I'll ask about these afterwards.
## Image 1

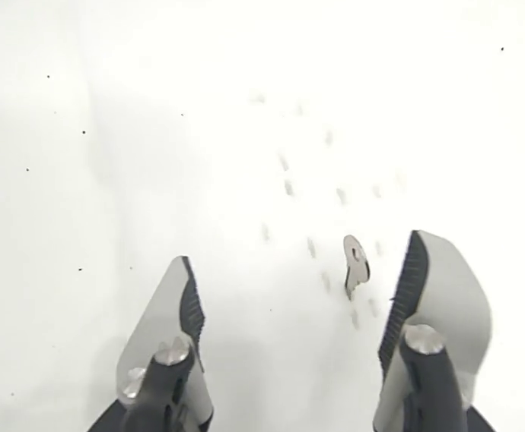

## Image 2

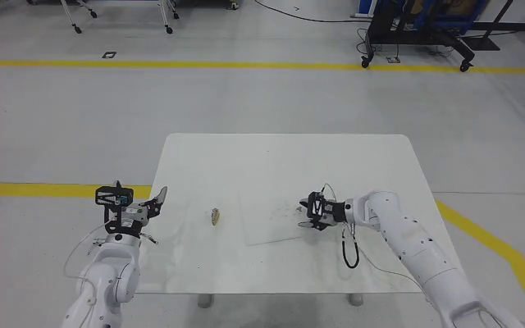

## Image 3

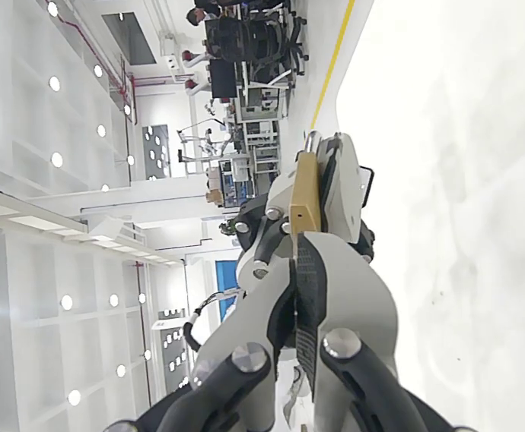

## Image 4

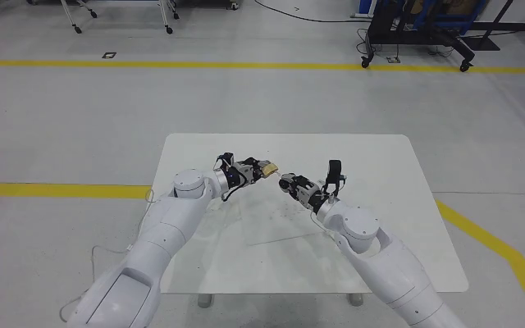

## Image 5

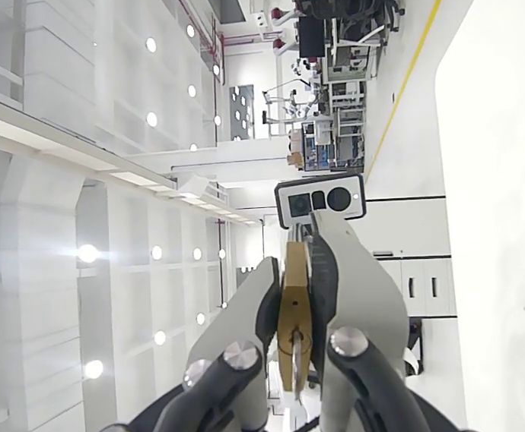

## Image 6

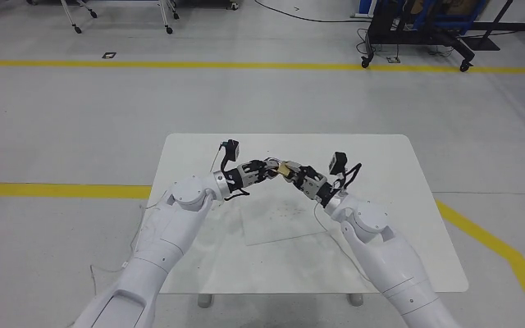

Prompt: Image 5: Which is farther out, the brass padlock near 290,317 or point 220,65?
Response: Point 220,65 is deeper.

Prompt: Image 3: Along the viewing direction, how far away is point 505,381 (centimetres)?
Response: It's 25.6 cm away.

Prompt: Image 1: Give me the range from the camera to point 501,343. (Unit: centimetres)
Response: Its depth is about 14.7 cm.

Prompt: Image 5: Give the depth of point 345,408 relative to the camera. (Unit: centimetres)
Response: Maybe 8.2 cm.

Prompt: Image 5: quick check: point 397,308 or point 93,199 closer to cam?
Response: Point 397,308 is closer to the camera.

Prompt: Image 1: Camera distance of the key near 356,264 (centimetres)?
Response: The key near 356,264 sits about 15.8 cm away.

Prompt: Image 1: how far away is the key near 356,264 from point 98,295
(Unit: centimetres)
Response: About 11.2 cm apart.

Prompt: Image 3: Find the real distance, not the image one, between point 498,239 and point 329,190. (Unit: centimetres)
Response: About 16.4 cm.

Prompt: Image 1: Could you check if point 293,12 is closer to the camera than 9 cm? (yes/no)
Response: no

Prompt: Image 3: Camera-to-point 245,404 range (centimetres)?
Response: Maybe 7.8 cm.

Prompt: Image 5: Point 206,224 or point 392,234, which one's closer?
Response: I'd say point 392,234.

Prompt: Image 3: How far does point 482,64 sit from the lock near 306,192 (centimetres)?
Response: About 19.2 cm, straight-line.

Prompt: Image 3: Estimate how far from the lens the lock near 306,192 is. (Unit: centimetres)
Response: I'd estimate 16.1 cm.

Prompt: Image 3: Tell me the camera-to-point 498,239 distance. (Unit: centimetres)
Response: 25.4 cm.

